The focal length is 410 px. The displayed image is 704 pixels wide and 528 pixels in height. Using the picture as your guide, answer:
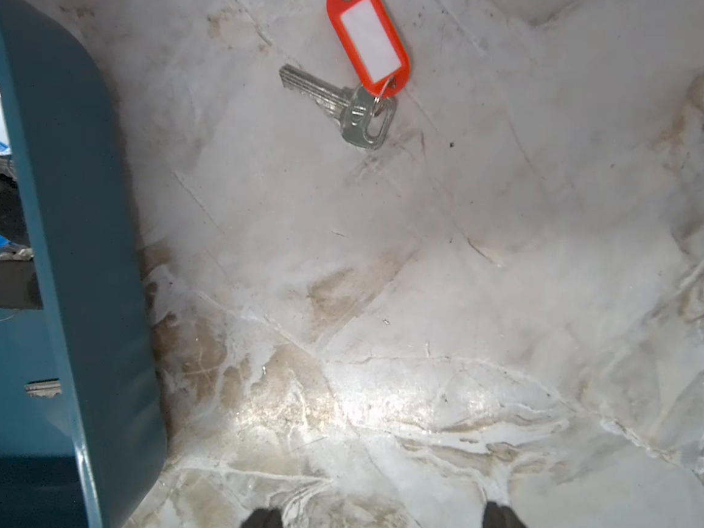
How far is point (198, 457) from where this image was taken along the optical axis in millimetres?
222

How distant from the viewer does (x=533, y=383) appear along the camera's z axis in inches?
7.46

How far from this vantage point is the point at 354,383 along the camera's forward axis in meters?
0.203

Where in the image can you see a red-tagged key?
[368, 37]

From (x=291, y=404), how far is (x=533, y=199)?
0.491 feet

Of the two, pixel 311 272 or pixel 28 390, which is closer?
pixel 311 272

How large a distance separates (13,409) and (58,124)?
0.160 meters

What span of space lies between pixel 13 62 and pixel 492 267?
18.5 cm

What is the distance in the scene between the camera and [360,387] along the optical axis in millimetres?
203

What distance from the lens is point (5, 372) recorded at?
22.9 cm

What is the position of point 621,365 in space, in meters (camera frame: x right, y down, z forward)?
(0.129, 0.045, 0.182)

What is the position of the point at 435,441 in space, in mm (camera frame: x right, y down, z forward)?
(43, 85, 200)

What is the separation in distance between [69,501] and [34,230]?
0.158m

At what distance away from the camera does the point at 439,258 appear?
19.0 cm

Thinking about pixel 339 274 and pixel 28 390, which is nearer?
pixel 339 274

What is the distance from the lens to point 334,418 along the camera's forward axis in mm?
207

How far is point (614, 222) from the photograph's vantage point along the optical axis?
176 mm

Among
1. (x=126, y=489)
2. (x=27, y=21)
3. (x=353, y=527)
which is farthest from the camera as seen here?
(x=353, y=527)
